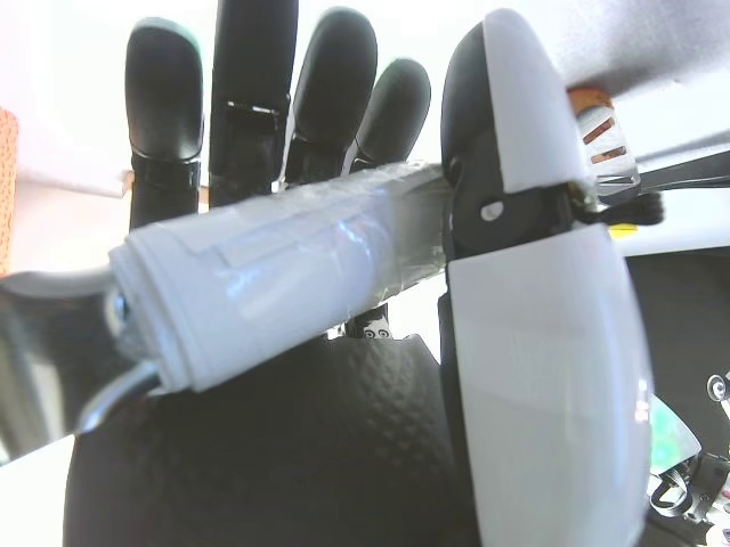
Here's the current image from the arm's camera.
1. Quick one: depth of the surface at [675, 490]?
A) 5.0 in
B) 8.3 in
B) 8.3 in
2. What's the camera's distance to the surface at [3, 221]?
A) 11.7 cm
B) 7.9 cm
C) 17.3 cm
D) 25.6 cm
C) 17.3 cm
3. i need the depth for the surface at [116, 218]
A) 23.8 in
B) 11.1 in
B) 11.1 in
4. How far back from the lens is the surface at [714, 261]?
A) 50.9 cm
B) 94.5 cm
A) 50.9 cm
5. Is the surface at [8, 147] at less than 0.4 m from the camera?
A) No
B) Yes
B) Yes
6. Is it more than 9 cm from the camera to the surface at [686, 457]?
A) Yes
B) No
A) Yes
